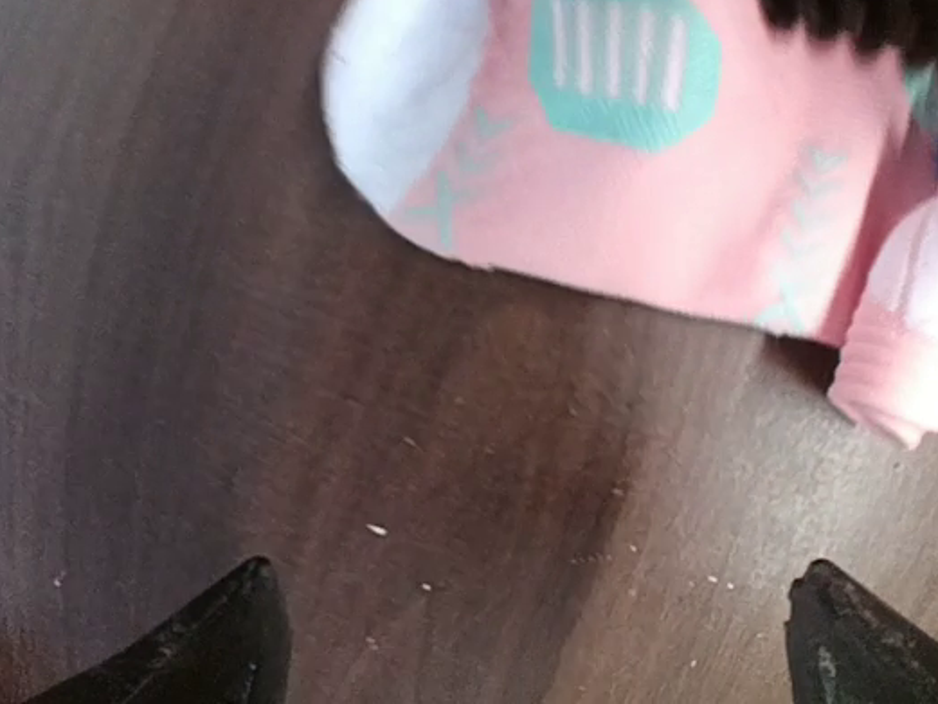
Question: left/right + up/down from the gripper axis to the sock located at [566, 101]
Measure in centimetres. Reply in plain English.
Answer: Approximately 0.6 cm to the right and 6.9 cm up.

Question: What's the camera's distance to the sock located at [566, 101] in centimetres? Reply in plain English.
Answer: Looks like 14.6 cm.

